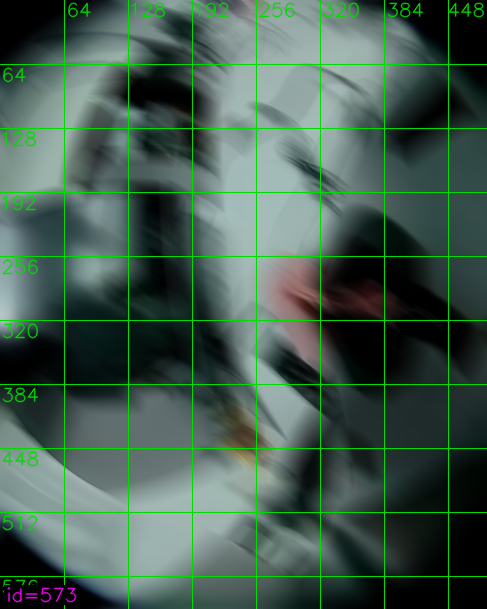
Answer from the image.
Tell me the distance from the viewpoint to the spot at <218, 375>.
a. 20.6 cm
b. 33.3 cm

b

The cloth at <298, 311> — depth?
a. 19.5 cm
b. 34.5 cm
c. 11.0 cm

c

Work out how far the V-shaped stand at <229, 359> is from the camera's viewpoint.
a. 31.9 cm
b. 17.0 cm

a

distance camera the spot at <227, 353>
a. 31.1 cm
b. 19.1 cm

a

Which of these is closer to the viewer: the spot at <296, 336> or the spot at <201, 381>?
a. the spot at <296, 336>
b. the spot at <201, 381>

a

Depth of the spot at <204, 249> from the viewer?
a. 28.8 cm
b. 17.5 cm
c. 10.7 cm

a

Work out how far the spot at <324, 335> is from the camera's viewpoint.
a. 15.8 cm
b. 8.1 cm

b

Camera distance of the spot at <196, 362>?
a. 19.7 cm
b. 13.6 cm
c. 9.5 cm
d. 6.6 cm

a

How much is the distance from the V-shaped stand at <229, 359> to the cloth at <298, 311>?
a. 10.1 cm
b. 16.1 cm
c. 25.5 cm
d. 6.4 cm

c

